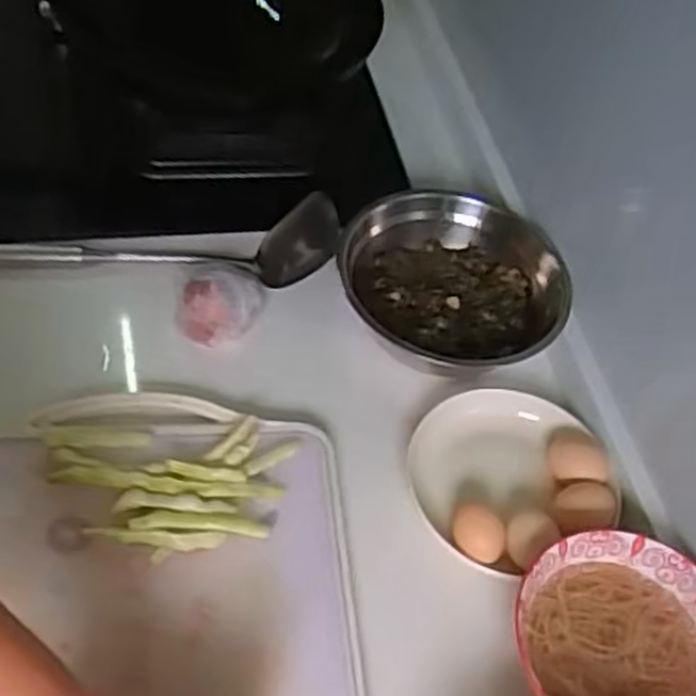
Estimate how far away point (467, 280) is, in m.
0.740
